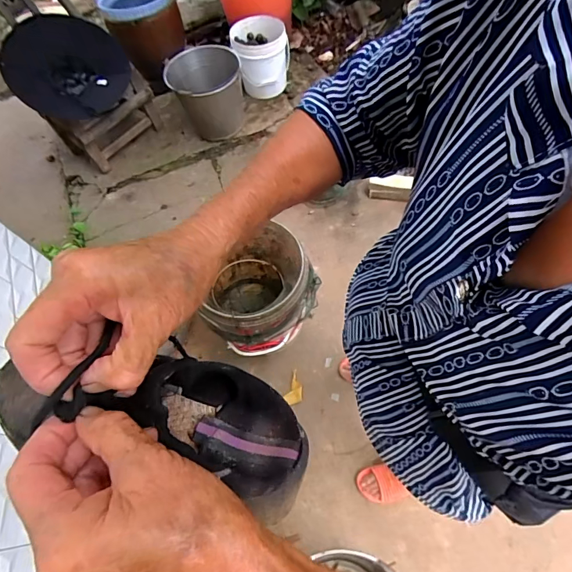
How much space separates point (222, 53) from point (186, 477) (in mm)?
1834

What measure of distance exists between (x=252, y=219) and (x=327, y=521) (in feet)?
3.420

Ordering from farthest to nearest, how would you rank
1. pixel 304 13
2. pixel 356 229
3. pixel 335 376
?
pixel 304 13, pixel 356 229, pixel 335 376

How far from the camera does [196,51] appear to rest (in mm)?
1569

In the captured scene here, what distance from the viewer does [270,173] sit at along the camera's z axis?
28.3cm

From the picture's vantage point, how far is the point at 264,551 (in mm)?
172

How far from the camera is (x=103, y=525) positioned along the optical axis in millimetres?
151

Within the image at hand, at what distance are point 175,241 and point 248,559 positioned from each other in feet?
0.512

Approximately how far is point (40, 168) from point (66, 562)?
2004 millimetres

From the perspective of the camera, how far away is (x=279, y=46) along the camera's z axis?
164.7 centimetres

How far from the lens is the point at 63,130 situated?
1.594 metres

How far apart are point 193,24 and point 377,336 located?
2325mm

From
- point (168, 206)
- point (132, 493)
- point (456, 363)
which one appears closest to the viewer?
point (132, 493)

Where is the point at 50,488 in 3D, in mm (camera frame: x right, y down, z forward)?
(-97, 83, 165)

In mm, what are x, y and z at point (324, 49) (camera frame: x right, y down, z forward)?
(208, -1283, 2084)

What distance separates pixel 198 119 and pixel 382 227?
0.902 metres

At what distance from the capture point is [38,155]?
1.807m

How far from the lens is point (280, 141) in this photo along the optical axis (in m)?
0.301

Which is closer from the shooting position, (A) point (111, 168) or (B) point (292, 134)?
(B) point (292, 134)

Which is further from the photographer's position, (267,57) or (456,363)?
(267,57)

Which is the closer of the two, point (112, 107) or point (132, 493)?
point (132, 493)

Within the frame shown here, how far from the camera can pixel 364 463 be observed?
108.7cm

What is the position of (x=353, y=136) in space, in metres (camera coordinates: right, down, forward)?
(0.055, -0.122, 0.314)
